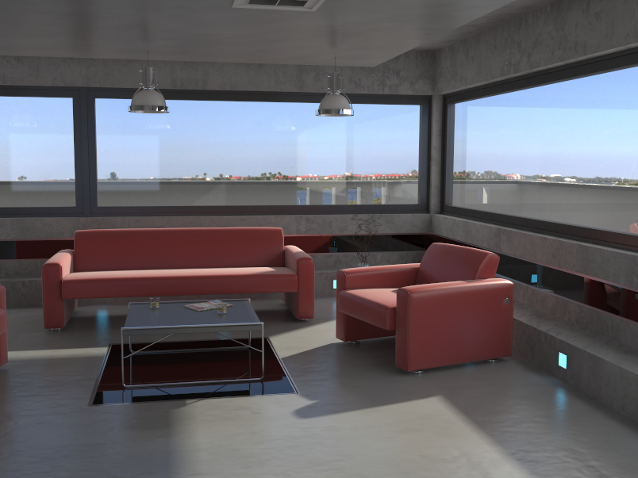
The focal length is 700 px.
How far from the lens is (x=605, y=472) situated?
3708 millimetres

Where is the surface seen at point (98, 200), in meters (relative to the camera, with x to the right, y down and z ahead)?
(-2.60, -0.46, 8.27)

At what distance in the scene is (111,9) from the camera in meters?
4.77

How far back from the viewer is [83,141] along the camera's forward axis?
809cm

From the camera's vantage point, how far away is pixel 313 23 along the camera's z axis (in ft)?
17.1

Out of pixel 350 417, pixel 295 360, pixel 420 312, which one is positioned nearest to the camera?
pixel 350 417

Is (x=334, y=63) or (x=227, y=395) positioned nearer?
(x=227, y=395)

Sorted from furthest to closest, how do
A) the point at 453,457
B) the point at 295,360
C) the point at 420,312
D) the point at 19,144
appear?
the point at 19,144 > the point at 295,360 > the point at 420,312 > the point at 453,457

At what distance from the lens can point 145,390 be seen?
498 cm

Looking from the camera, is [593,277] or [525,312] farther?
[525,312]

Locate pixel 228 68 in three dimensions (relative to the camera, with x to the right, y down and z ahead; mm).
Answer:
(-1061, -2008, 8263)

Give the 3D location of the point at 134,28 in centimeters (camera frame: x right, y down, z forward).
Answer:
(-143, -163, 542)

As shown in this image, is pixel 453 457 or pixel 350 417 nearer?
pixel 453 457

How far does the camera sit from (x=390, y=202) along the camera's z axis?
9.00 meters

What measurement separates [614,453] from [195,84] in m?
6.06

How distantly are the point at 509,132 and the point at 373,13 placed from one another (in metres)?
2.91

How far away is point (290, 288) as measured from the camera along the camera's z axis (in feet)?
22.8

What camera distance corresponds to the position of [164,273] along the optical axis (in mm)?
6836

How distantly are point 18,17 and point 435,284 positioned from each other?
3.65m

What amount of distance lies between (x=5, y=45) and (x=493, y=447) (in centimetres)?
529

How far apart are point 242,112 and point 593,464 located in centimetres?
595

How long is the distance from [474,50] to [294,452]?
17.1 feet

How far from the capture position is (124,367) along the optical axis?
5528 mm
